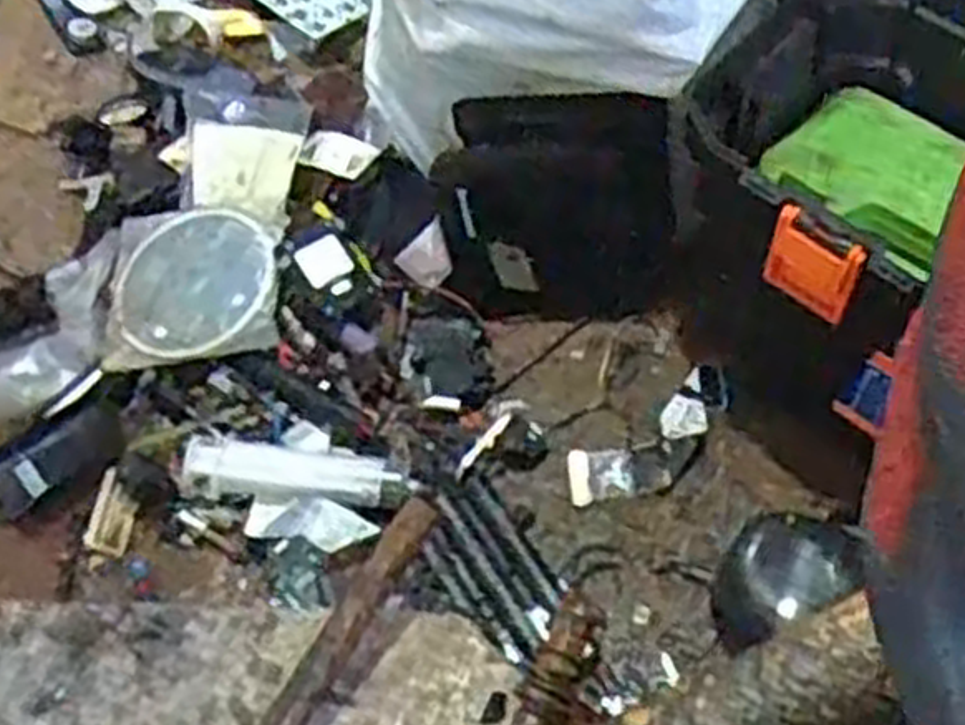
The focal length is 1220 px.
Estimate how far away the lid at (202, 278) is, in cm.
86.6
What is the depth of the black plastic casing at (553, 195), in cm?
84.0
